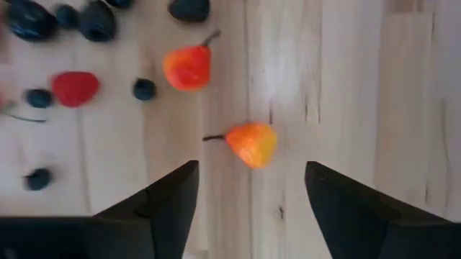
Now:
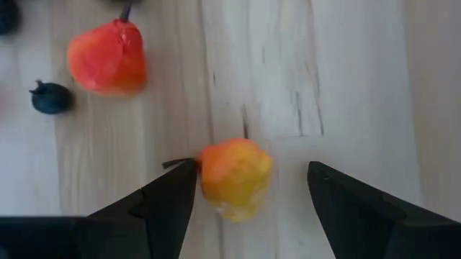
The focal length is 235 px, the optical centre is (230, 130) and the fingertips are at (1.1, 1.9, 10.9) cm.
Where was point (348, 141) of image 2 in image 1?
[334, 128]
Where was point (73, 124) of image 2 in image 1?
[155, 107]
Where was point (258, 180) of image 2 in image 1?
[274, 151]
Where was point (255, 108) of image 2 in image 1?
[278, 103]
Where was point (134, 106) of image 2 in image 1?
[197, 97]
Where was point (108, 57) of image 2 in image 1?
[193, 69]
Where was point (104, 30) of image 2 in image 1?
[191, 52]
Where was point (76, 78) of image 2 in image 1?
[170, 80]
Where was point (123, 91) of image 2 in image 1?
[194, 88]
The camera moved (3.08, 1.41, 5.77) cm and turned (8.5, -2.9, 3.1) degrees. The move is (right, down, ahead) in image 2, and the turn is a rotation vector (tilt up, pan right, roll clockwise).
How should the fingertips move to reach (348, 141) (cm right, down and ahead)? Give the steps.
Match in image 1: (334, 128)
Lens distortion: small
With the camera's turn undone = (334, 128) rotated by (-8.5, 2.9, -3.1) degrees = (350, 157)
Shift in y = 157 - 141 = 16 px
Pixels from centre = 157 - 130 = 27 px
Depth = (focal length * move down - pixels from centre * move ahead) / shift = (235 * 1.41 - 27 * 5.77) / 16 = (331.35 - 155.79) / 16 = 175.56 / 16 = 11.0 cm
Right of the camera = (x - centre x) * depth / focal length = (348 - 230) * 11.0 / 235 = 5.5 cm
Down from the camera = (y - centre y) * depth / focal length = (141 - 130) * 11.0 / 235 = 0.5 cm
From the fingertips = (right, down, depth) - fingertips = (5.5, 0.5, 11.0) - (1.1, 1.9, 10.9) = (4.4, -1.4, 0.1) cm
Between the fingers? maybe
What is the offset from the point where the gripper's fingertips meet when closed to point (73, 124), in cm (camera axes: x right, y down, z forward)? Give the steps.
Match in image 1: (155, 107)
Lens distortion: small
With the camera's turn undone = (155, 107) rotated by (-8.5, 2.9, -3.1) degrees = (168, 146)
Shift in x = 168 - 73 = 95 px
Pixels from centre = 168 - 230 = -62 px
Depth = (focal length * move right - pixels from centre * move ahead) / shift = (235 * 3.08 - (-62) * 5.77) / 95 = (723.8 - (-357.74)) / 95 = 1081.54 / 95 = 11.4 cm
Right of the camera = (x - centre x) * depth / focal length = (73 - 230) * 11.4 / 235 = -7.6 cm
Down from the camera = (y - centre y) * depth / focal length = (124 - 130) * 11.4 / 235 = -0.3 cm
From the fingertips = (right, down, depth) - fingertips = (-7.6, -0.3, 11.4) - (1.1, 1.9, 10.9) = (-8.7, -2.2, 0.5) cm
Between the fingers? no
